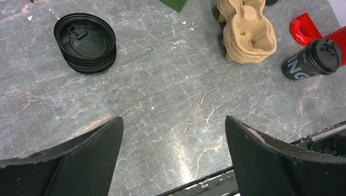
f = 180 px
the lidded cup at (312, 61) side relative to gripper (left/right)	right
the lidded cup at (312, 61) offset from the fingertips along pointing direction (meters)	0.234
